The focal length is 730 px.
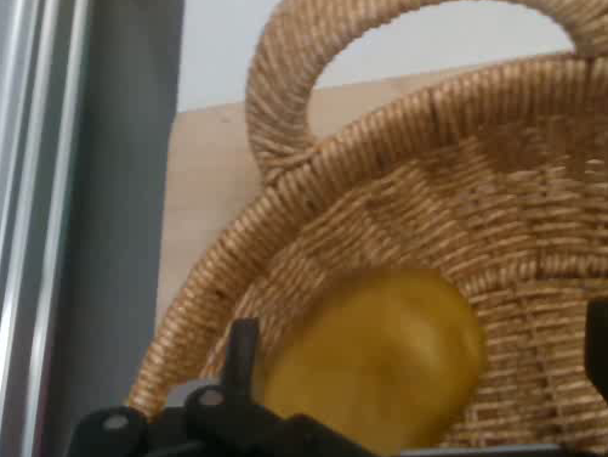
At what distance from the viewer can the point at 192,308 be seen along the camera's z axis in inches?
8.82

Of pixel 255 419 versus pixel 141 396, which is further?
pixel 141 396

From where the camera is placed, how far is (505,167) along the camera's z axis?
0.234 metres

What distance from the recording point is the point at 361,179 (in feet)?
0.754

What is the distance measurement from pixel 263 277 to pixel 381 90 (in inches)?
3.98

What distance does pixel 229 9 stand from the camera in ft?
1.104

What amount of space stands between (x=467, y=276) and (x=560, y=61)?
0.272 ft

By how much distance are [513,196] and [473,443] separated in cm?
8.3

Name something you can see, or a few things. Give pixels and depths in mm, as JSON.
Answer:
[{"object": "yellow fruit", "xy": [380, 355], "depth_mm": 218}]

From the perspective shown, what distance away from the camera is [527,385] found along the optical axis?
0.807ft

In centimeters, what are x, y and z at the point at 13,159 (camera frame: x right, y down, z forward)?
(-14.8, -3.5, 37.2)

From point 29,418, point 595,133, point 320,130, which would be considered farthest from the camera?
point 29,418

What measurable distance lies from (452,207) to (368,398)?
0.228 ft

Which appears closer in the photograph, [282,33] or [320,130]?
[282,33]

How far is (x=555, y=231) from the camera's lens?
0.803ft

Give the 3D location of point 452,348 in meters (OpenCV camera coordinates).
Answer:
(0.043, 0.035, 0.218)

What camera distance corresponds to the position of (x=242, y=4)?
334 millimetres

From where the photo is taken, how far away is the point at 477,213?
0.803 ft
